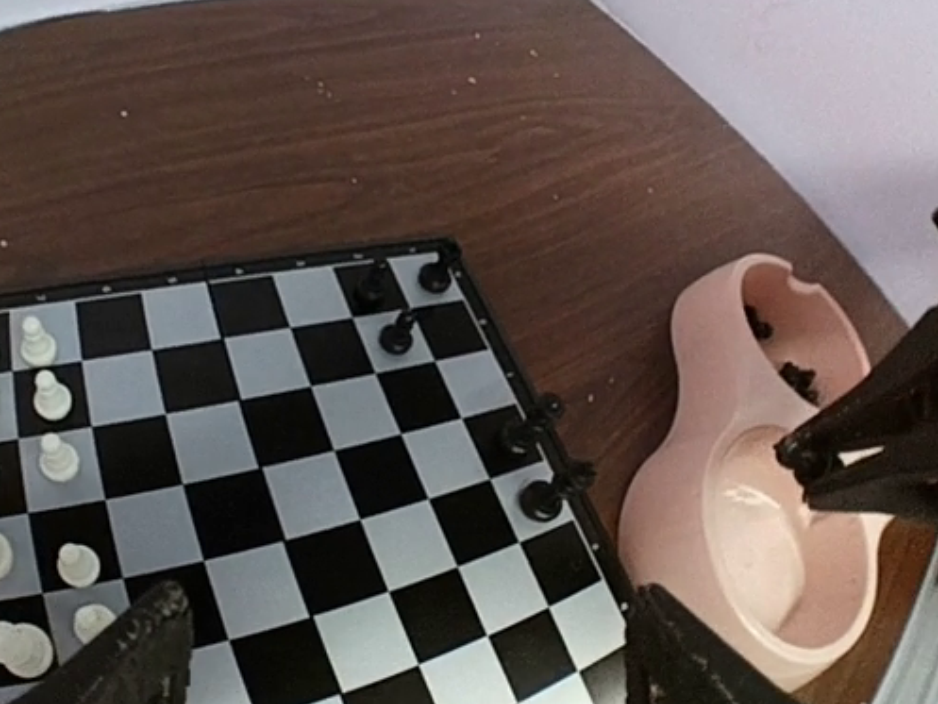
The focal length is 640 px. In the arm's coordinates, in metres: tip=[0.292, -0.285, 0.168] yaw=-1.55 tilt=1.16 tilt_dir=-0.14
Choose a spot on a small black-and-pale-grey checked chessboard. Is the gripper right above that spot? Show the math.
Small black-and-pale-grey checked chessboard: pixel (321, 482)
Where the gripper would land: (274, 684)
Gap right in the picture: about 0.013 m
Gap up in the picture: about 0.084 m
Picture right, in the arm's axes = (cos(yaw), sin(yaw)) = (cos(-1.55), sin(-1.55)) = (0.021, -1.000)
Picture up, in the arm's axes = (-sin(yaw), cos(yaw)) = (1.000, 0.021)
Move = gap right * picture right + gap up * picture up = 0.013 * (0.021, -1.000) + 0.084 * (1.000, 0.021) = (0.084, -0.011) m
Target = tip + move = (0.292, -0.285) + (0.084, -0.011) = (0.376, -0.296) m
Length of the move = sqrt(0.084^2 + (-0.011)^2) = 0.085 m
Lined up (within 0.02 m)? 0.085 >= 0.02, so no
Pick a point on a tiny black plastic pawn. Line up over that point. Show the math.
Tiny black plastic pawn: pixel (435, 274)
Where the gripper would land: (274, 684)
Gap right in the picture: about 0.059 m
Gap up in the picture: about 0.201 m
Picture right, in the arm's axes = (cos(yaw), sin(yaw)) = (cos(-1.55), sin(-1.55)) = (0.021, -1.000)
Picture up, in the arm's axes = (-sin(yaw), cos(yaw)) = (1.000, 0.021)
Move = gap right * picture right + gap up * picture up = 0.059 * (0.021, -1.000) + 0.201 * (1.000, 0.021) = (0.202, -0.055) m
Target = tip + move = (0.292, -0.285) + (0.202, -0.055) = (0.494, -0.340) m
Length of the move = sqrt(0.202^2 + (-0.055)^2) = 0.209 m
Lined up before moving (within 0.02 m)? 0.209 >= 0.02, so no
